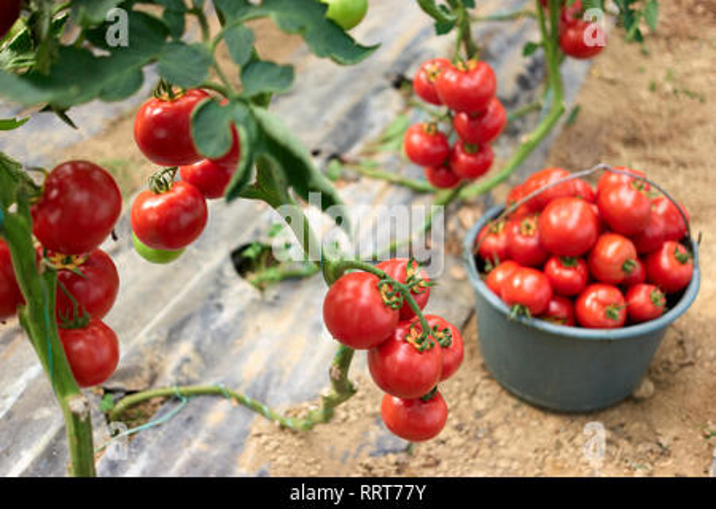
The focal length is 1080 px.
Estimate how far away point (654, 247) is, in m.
1.405
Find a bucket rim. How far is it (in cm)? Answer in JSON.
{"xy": [575, 330], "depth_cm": 136.2}
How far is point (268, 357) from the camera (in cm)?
152.0
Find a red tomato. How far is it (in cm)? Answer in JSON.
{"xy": [77, 209], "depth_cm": 84.7}
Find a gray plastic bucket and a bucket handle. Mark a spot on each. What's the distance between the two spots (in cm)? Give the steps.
Gray plastic bucket: pixel (565, 347), depth ~ 140.9 cm
Bucket handle: pixel (579, 175), depth ~ 134.2 cm
Difference in the image plane ~ 22.0 cm
Depth difference = 140.9 - 134.2 = 6.7 cm
Distance = sqrt(difference in the image plane**2 + depth difference**2) = sqrt(22.0**2 + 6.7**2) = 23.0 cm
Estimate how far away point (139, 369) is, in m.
1.442
